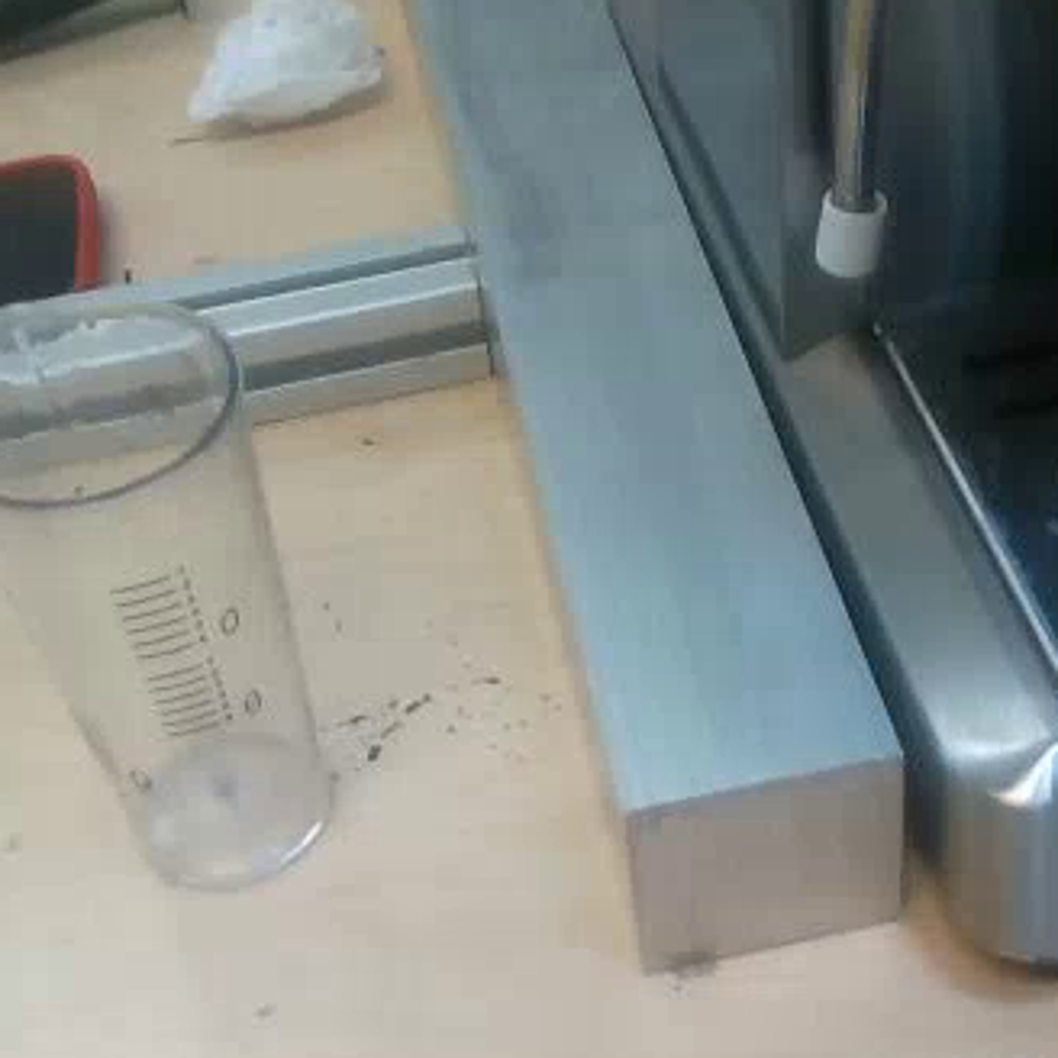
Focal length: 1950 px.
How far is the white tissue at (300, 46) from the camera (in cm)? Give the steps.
Real span ≈ 5.8 cm
Endpoints: (191, 101), (361, 16)
Span in the image = √((361 - 191)² + (101 - 16)²) = 190 px
Depth = focal length × real span / span in the image = 1950 × 5.8 / 190 = 59.5 cm
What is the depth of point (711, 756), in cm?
34.6
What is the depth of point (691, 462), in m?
0.40
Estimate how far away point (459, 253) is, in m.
0.50
